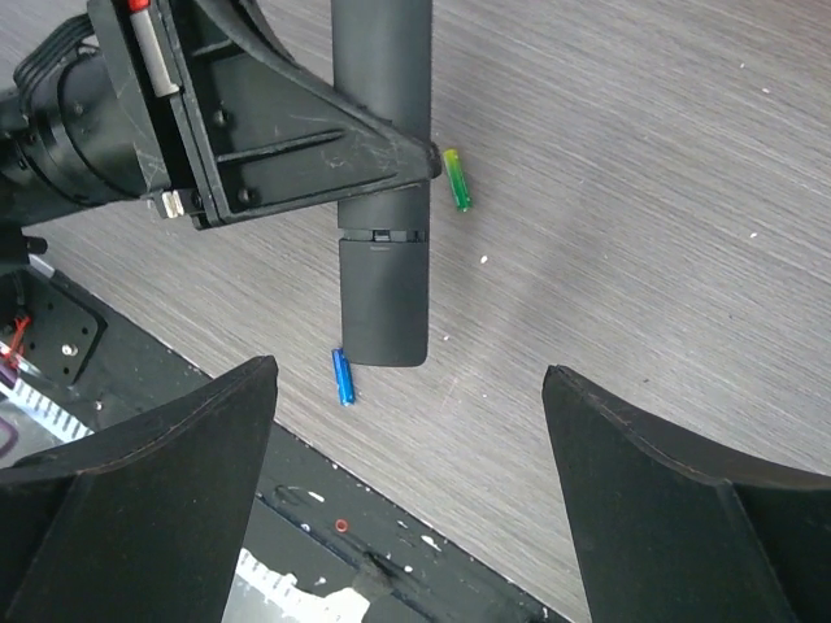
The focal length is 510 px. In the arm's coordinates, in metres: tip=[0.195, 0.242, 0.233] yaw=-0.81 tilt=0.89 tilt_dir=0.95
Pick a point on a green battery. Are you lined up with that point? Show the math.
Green battery: at (451, 156)
Spot straight below the gripper: (484, 333)
Offset right in the image ≈ -0.022 m
Offset up in the image ≈ 0.123 m
Image right, in the arm's axes = (cos(yaw), sin(yaw)) = (cos(-0.81), sin(-0.81)) = (0.689, -0.724)
Image up, in the arm's axes = (-sin(yaw), cos(yaw)) = (0.724, 0.689)
Move = offset right × image right + offset up × image up = -0.022 × (0.689, -0.724) + 0.123 × (0.724, 0.689) = (0.074, 0.101) m
New position = tip + move = (0.195, 0.242) + (0.074, 0.101) = (0.269, 0.343) m
Length of the move = √(0.074² + 0.101²) = 0.125 m
Lined up (within 0.02 m)? 0.125 ≥ 0.02, so no
